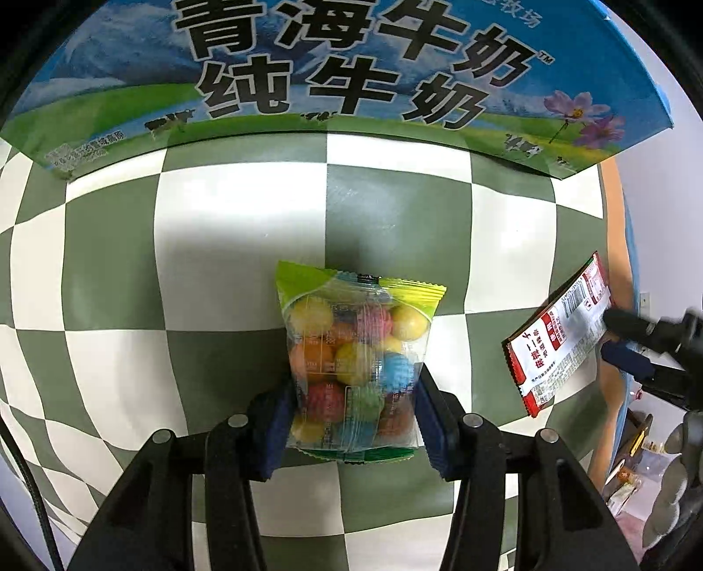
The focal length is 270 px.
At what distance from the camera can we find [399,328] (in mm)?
87

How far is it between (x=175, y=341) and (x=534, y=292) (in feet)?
0.656

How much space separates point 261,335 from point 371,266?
0.059 meters

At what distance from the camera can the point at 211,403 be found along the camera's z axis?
0.112 metres

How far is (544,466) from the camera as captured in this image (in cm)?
4.6

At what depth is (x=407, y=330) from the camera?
8.7 cm

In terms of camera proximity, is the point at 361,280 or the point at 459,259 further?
the point at 459,259

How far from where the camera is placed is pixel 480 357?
0.439 feet

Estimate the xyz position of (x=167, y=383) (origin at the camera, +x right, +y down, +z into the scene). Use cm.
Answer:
(-9.3, 4.2, 10.7)

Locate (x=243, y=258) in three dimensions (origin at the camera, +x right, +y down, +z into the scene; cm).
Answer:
(-4.8, -1.9, 11.0)

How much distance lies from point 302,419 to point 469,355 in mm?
94

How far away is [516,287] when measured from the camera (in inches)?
5.31

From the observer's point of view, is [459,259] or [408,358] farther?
[459,259]

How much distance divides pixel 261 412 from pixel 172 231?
0.093 meters

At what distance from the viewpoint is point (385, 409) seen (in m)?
0.088

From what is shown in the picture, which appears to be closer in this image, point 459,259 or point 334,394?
point 334,394

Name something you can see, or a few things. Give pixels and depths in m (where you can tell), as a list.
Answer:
- blue milk carton box (352, 75)
- green-and-white checked cloth (237, 246): 0.110 m
- red-and-white snack packet (558, 334)
- candy bag (356, 365): 0.086 m

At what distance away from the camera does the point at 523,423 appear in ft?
0.463
